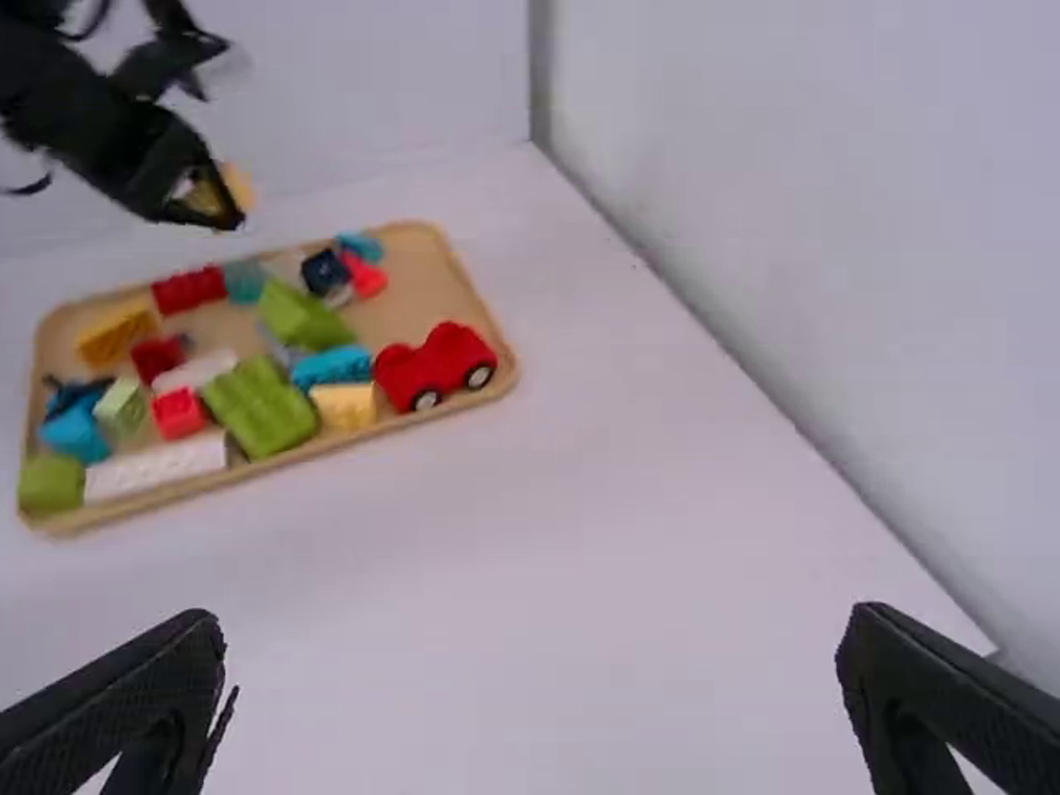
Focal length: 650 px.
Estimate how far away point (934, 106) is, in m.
0.36
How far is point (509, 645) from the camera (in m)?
0.40
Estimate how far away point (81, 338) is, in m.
0.54
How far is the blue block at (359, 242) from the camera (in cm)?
62.2
